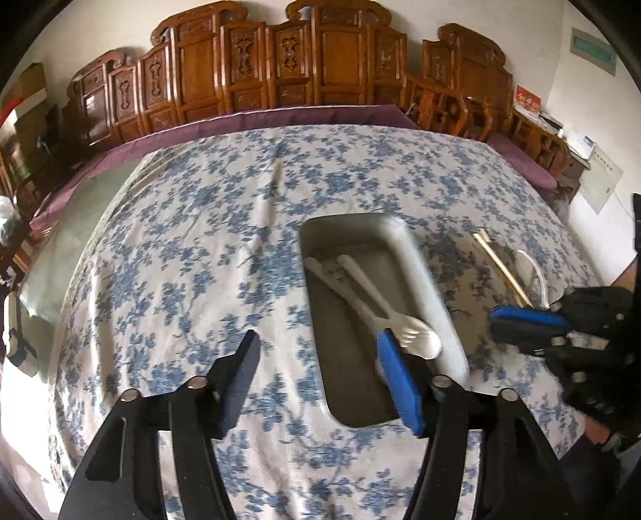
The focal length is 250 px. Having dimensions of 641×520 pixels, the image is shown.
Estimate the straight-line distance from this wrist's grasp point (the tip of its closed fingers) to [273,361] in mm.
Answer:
115

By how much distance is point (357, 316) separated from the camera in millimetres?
253

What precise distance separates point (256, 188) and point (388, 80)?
1.10 metres

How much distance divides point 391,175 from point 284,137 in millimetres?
270

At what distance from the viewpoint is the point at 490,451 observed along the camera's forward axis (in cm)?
4.4

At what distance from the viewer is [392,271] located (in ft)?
0.94

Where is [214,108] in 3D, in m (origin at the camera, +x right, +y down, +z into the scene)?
(-0.523, -0.815, 0.942)

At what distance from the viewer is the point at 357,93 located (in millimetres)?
983

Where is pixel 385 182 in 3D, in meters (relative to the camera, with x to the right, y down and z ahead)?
(0.114, -0.158, 0.403)

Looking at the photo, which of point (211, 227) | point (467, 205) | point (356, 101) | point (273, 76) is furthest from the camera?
point (356, 101)

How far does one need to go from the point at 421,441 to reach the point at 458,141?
75.0 centimetres

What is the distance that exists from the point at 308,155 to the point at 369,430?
0.46 metres

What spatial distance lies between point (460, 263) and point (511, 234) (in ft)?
0.57

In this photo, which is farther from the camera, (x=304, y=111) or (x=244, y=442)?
(x=304, y=111)

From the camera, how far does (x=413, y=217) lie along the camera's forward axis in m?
0.35

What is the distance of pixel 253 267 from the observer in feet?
0.94

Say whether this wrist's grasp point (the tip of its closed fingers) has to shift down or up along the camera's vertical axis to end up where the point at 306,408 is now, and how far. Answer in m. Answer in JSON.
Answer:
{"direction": "down", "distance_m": 0.088}

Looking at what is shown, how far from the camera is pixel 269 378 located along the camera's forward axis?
0.701 ft

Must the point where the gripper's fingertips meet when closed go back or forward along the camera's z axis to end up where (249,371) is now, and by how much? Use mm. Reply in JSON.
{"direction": "back", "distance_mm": 31}

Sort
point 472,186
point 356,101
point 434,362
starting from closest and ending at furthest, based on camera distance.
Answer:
point 434,362, point 472,186, point 356,101

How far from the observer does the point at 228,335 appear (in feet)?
0.78

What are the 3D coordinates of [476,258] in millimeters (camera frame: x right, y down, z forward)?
(229, -20, 307)

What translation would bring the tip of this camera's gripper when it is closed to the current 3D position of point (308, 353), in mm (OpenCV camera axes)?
(-11, 44, 99)

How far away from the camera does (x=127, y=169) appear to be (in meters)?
0.47

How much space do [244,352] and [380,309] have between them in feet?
0.61

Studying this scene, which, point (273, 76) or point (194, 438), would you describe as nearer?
point (194, 438)

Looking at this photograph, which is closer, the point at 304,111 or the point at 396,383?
the point at 396,383
